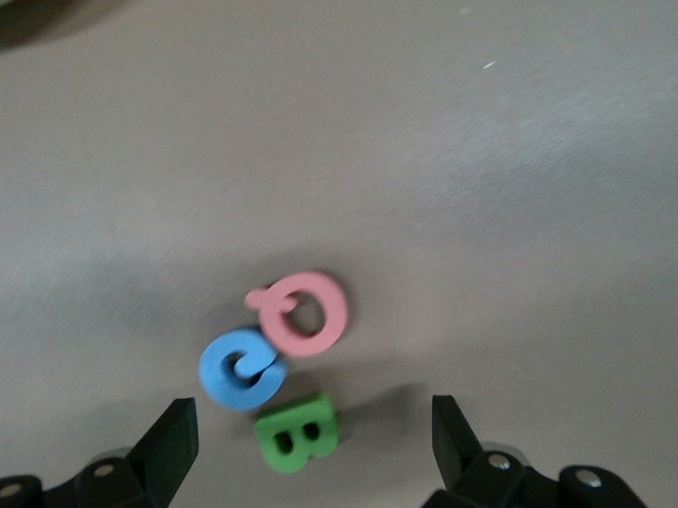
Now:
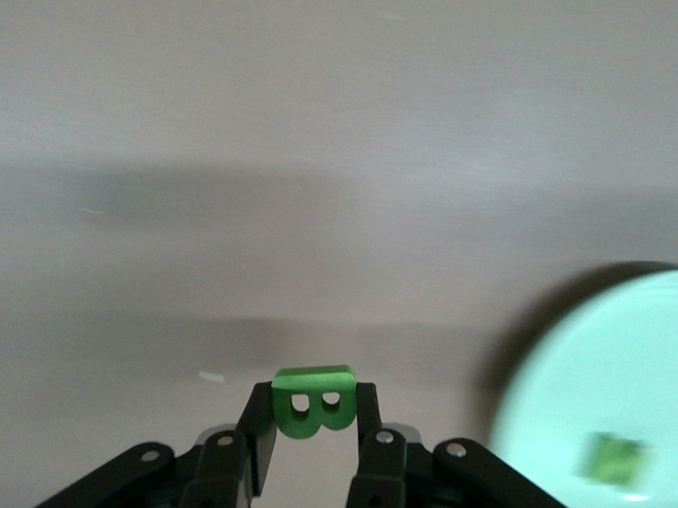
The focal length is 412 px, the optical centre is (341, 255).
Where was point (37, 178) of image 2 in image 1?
[421, 48]
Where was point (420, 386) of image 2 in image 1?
out of view
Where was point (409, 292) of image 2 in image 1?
out of view
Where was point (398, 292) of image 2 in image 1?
out of view
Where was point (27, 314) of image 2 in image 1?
[439, 238]
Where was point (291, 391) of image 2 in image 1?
moved
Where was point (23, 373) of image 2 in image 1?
[448, 322]
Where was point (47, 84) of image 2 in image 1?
out of view
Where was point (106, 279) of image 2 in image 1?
[533, 157]
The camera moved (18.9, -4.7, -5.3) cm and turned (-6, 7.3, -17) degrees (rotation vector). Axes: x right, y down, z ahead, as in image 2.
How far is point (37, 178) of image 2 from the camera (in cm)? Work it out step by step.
Same point in image 1: (421, 48)
Lens distortion: small
With the camera's turn undone = (421, 48) rotated by (6, -7.3, 17) degrees = (436, 24)
Parallax in x = 436 - 37 = 399 px
Pixels from centre = 436 - 341 = 95 px
Depth = (focal length * move right - pixels from centre * move ahead) / parallax = (412 * 18.9 - 95 * (-5.3)) / 399 = (7786.8 - (-503.5)) / 399 = 8290.3 / 399 = 20.8 cm
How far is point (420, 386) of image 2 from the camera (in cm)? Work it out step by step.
Same point in image 1: out of view, so can't triangulate
Depth by eye ≈ 23.6 cm
